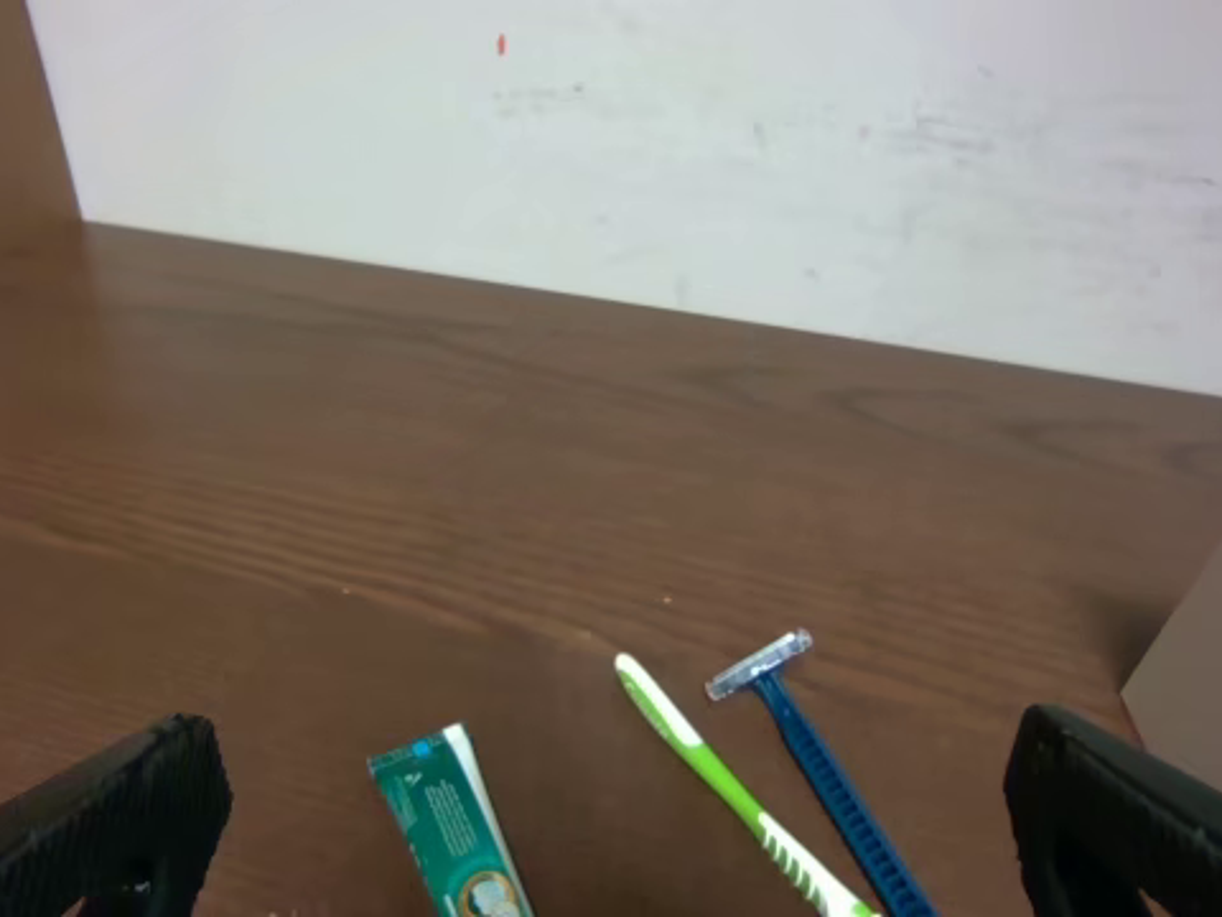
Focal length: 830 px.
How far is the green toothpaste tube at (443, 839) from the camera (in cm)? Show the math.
Physical size ≈ 2.5 cm
Opposite edges: (413, 851), (494, 819)
Size in the image = √((494 - 413)² + (851 - 819)²) = 87 px
Depth = focal length × physical size / size in the image = 830 × 2.5 / 87 = 23.9 cm
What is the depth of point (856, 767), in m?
0.292
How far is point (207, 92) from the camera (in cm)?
59.3
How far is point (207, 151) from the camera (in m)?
0.618
